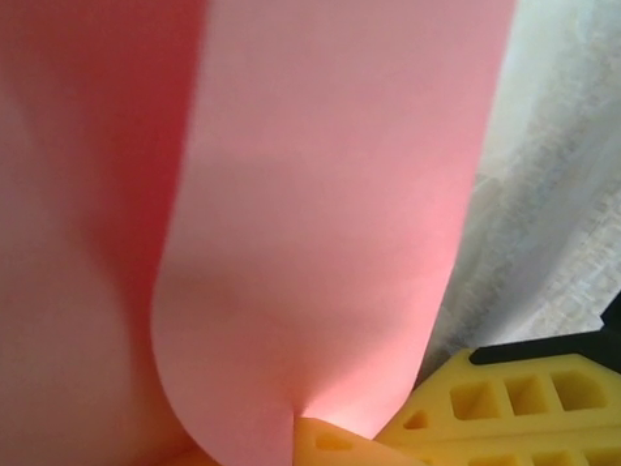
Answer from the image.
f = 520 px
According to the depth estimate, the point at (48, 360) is 5 cm from the camera.
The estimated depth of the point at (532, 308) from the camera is 20 cm.
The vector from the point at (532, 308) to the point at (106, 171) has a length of 19 cm.
